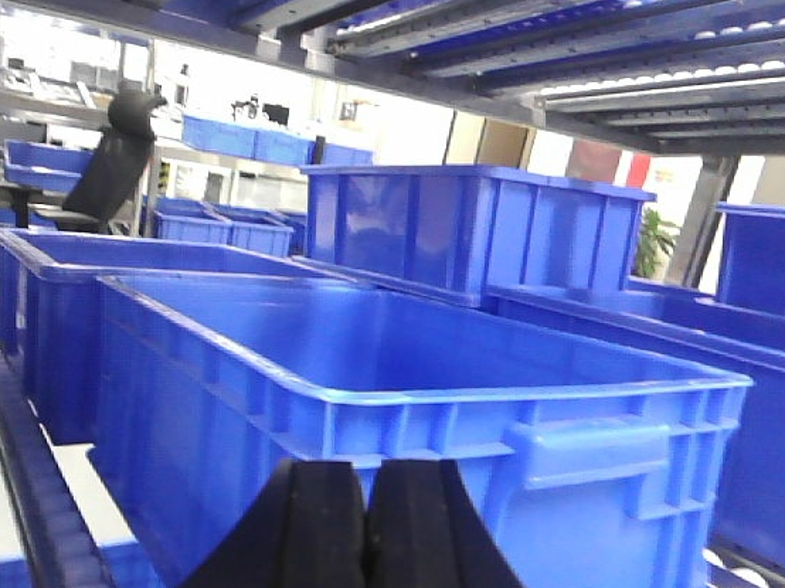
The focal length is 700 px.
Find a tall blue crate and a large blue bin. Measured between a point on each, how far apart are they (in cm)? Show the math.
Tall blue crate: pixel (585, 444), depth ≈ 34.8 cm
Large blue bin: pixel (771, 499), depth ≈ 60.8 cm
Difference across the image ≈ 26.5 cm
Depth difference = 60.8 − 34.8 = 26.0 cm
Total distance = √(difference across the image² + depth difference²) = √(26.5² + 26.0²) = 37.1 cm
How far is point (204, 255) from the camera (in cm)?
109.1
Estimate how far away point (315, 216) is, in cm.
121.6
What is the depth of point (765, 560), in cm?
61.1
